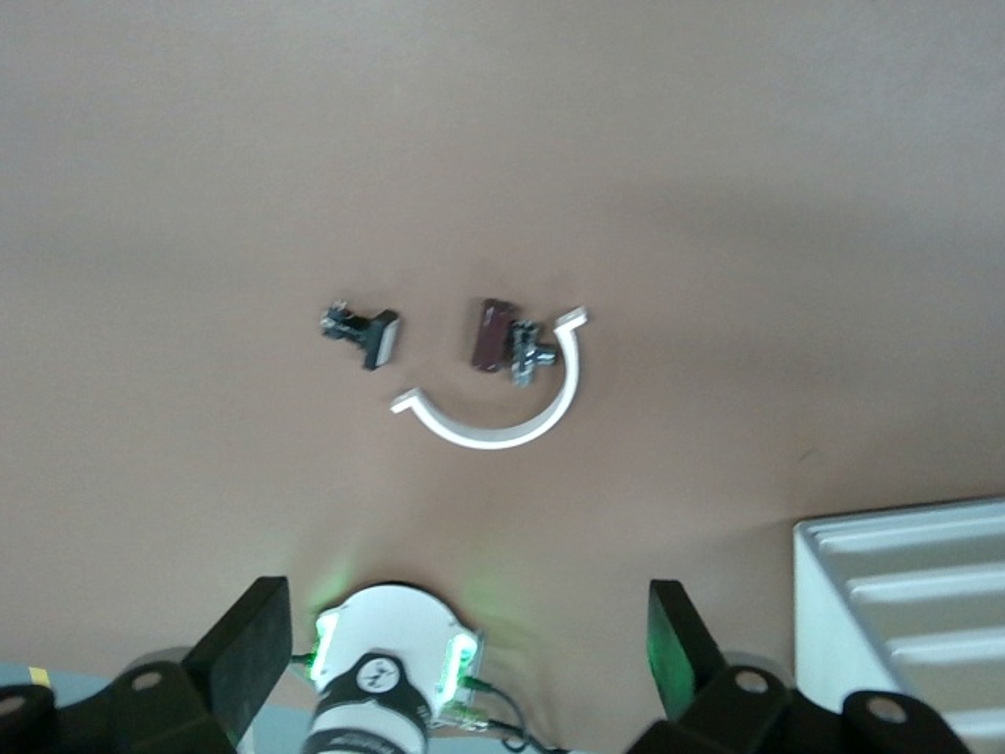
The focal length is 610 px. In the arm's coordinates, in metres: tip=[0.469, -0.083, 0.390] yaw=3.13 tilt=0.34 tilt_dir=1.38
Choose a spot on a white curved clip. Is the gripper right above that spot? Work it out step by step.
White curved clip: at (465, 435)
Spot straight below the gripper: (521, 268)
Gap right in the picture ≈ -0.055 m
Gap up in the picture ≈ -0.162 m
Picture right, in the arm's axes = (cos(yaw), sin(yaw)) = (cos(3.13), sin(3.13)) = (-1.000, 0.012)
Picture up, in the arm's axes = (-sin(yaw), cos(yaw)) = (-0.012, -1.000)
Move = gap right · picture right + gap up · picture up = -0.055 · (-1.000, 0.012) + (-0.162) · (-0.012, -1.000) = (0.057, 0.161) m
Goal = tip + move = (0.469, -0.083) + (0.057, 0.161) = (0.526, 0.078) m
Length of the move = √(0.057² + 0.161²) = 0.171 m
Lined up (within 0.02 m)? 0.171 ≥ 0.02, so no
